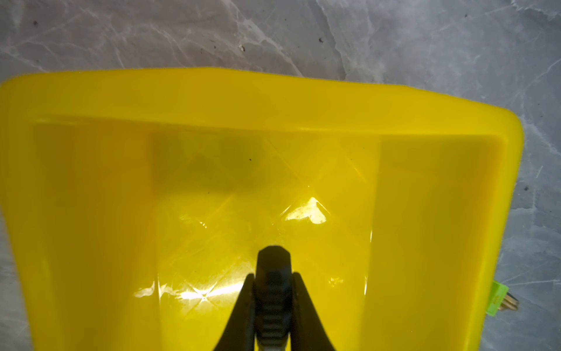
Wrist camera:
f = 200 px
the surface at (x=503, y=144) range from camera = 8.1 centimetres
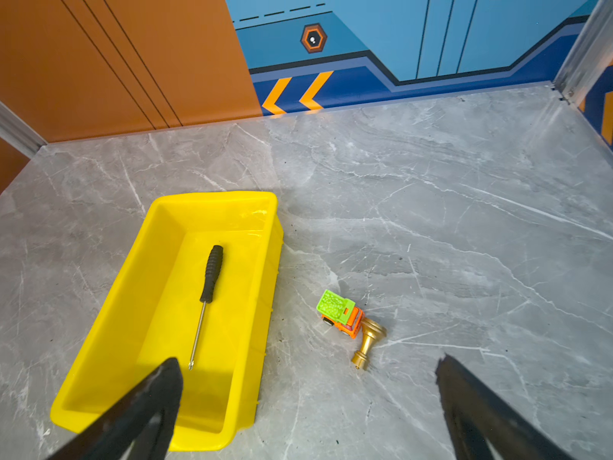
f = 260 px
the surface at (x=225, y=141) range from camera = 52.9 centimetres
